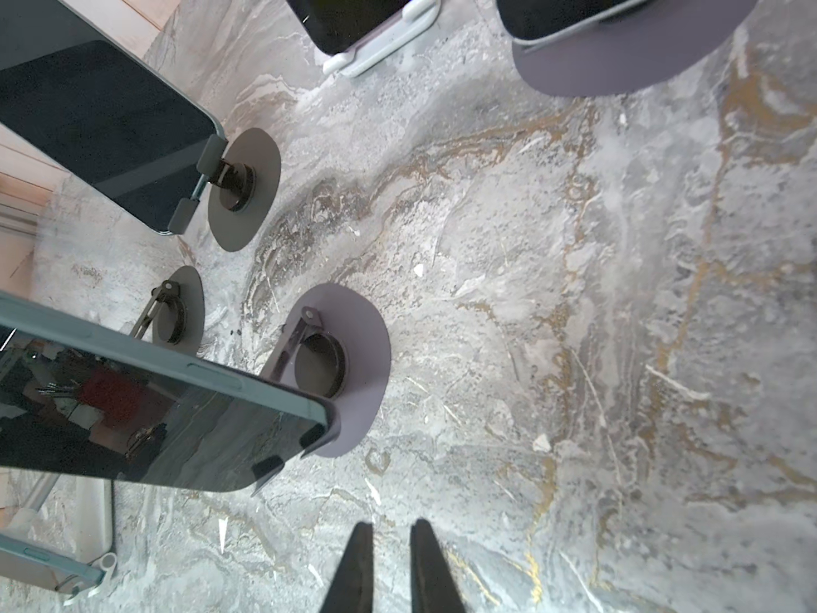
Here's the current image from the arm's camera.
For the fingers to line up with the purple-grey stand near (362, 347), the hand should shift 1 cm to the left.
Along the tool axis, the purple-grey stand near (362, 347) sits beyond the tool tip by 10 cm.
